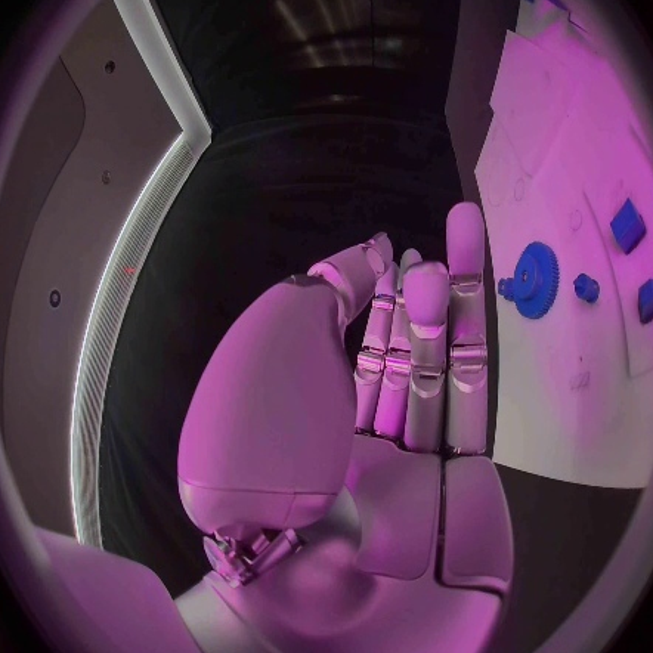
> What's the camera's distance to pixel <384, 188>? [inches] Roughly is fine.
28 in or so.
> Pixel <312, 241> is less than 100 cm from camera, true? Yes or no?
yes
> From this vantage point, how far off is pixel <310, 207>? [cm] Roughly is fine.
The depth is 75 cm.
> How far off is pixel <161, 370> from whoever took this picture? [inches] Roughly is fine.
It's 28 in away.
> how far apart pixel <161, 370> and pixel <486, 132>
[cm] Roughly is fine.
118 cm
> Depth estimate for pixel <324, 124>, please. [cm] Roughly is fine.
Roughly 88 cm.
